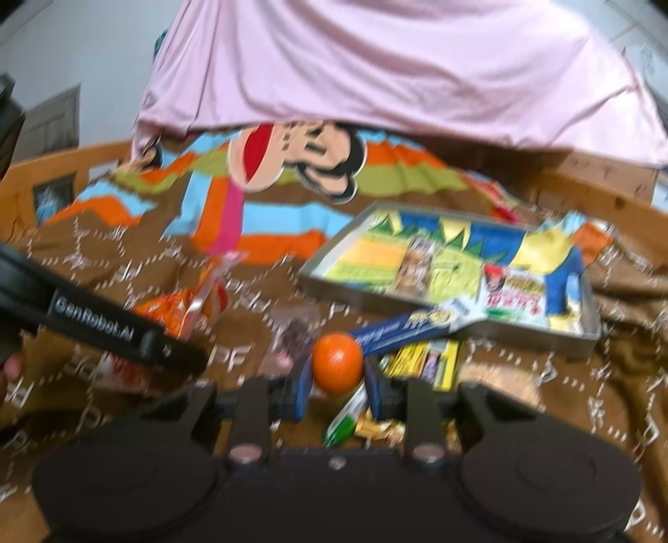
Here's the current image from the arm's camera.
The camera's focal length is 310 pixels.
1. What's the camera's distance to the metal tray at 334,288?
13.8 inches
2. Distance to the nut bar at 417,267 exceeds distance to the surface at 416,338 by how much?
4.1 inches
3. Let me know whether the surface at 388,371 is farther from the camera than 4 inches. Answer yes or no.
yes
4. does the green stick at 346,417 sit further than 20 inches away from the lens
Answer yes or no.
no
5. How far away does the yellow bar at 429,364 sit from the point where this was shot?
9.3 inches
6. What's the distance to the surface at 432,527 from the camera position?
1.4 inches
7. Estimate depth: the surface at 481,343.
11.1 inches
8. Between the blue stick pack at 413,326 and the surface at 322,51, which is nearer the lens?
the blue stick pack at 413,326
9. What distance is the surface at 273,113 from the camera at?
26.6 inches
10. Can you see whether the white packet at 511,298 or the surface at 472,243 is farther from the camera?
the surface at 472,243
